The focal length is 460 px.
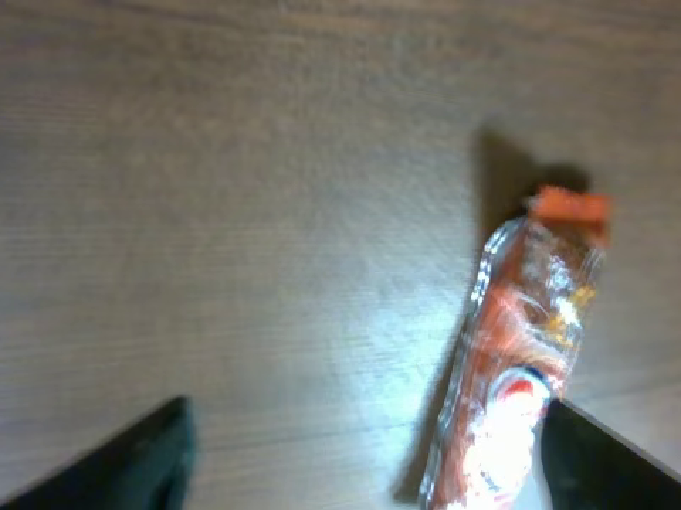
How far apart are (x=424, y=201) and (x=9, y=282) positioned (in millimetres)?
135

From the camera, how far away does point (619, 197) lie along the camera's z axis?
19.4cm

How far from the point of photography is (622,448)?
0.225 feet

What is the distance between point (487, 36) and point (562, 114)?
45 millimetres

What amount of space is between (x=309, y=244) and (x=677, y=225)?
0.179 metres

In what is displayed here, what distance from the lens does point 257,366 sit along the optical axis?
0.174 m

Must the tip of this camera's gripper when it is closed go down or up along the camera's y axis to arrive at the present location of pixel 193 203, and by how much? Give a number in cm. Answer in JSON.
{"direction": "up", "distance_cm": 5.1}

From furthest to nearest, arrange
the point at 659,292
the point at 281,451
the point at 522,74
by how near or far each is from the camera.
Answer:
the point at 659,292
the point at 281,451
the point at 522,74

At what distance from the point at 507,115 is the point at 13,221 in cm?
16.3

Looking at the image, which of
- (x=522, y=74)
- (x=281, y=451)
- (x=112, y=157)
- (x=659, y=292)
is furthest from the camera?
(x=659, y=292)

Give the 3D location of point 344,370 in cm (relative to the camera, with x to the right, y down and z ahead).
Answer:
(0.2, 4.6, 18.6)

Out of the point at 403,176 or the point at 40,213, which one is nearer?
the point at 40,213

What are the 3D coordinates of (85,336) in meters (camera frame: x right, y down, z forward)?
(-0.082, 0.026, 0.152)

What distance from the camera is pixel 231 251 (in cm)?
15.6

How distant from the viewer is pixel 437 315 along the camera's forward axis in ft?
0.619

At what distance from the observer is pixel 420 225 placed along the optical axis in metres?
0.172

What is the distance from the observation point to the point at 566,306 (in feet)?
0.563

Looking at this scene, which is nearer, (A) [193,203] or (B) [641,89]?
(A) [193,203]

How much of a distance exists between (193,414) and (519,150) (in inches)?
6.22

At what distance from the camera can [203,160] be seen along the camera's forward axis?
0.143 m

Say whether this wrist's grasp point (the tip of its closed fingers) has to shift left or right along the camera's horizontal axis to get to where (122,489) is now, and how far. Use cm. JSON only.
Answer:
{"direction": "left", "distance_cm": 3.6}

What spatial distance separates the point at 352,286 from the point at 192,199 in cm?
6.5

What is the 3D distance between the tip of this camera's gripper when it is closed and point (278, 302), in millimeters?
79

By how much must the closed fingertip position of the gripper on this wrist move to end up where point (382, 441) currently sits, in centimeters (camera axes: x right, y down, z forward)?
(1.4, 4.9, 11.0)

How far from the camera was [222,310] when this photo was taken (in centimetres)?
16.2

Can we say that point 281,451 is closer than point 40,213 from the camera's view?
No

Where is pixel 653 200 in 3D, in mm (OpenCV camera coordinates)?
(142, -25, 200)
